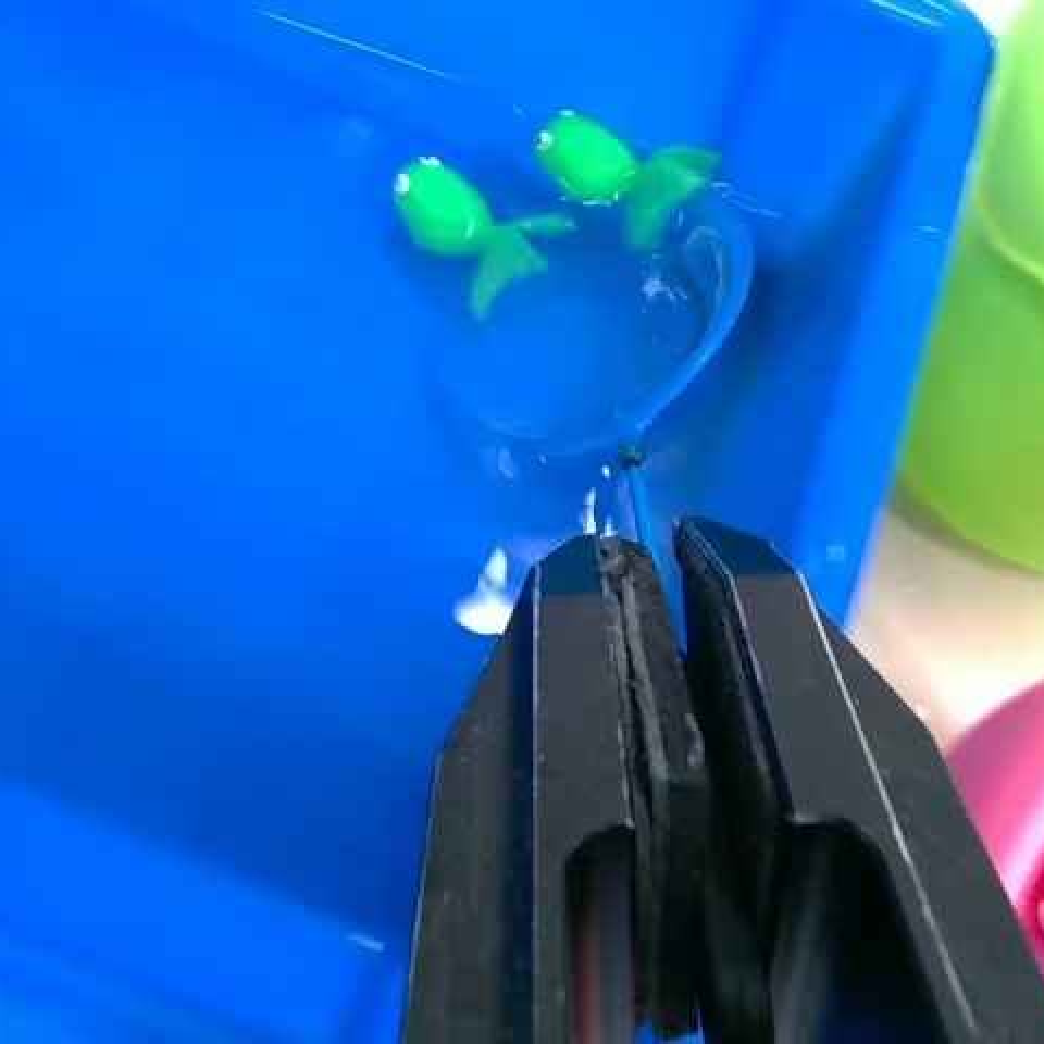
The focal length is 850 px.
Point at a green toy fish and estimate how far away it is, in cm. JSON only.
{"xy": [444, 212], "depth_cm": 18.4}
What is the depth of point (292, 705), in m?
0.156
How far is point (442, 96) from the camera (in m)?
0.196
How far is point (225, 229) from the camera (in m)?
0.188
